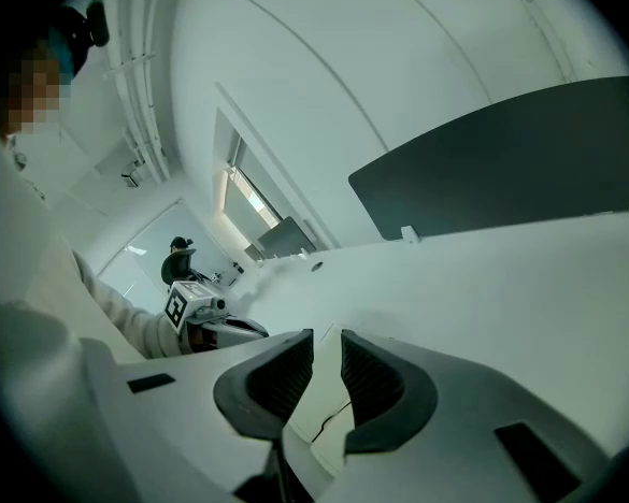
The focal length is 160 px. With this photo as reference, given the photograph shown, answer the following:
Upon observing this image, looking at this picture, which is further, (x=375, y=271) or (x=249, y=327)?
(x=375, y=271)

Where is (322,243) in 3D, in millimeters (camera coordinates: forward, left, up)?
(923, -43, 46)

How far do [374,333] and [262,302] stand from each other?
2.262ft

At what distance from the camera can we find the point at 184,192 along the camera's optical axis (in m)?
2.217

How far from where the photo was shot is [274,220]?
1548 millimetres

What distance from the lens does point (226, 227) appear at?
2526mm

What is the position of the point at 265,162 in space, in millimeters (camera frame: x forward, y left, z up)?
(757, 258, 452)

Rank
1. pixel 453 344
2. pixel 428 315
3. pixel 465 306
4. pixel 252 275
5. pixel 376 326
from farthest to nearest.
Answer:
pixel 252 275 → pixel 376 326 → pixel 428 315 → pixel 465 306 → pixel 453 344

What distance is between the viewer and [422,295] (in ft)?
0.933

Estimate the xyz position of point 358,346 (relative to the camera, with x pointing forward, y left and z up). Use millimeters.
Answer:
(86, -25, -57)

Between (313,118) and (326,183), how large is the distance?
0.252 m

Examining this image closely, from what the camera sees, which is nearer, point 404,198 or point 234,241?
point 404,198

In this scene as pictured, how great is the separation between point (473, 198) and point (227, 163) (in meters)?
1.756

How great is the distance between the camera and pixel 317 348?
355 mm

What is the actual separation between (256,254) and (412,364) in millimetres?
2073

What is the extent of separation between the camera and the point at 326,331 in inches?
15.16

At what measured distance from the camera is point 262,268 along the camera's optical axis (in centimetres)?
158.7

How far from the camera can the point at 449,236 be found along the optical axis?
13.28 inches

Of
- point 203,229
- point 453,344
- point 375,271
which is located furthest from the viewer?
point 203,229

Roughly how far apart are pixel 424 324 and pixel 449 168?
0.308 meters

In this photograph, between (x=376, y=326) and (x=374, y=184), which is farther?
(x=374, y=184)

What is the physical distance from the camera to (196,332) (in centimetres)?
21.1

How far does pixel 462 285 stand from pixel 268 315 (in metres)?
0.686
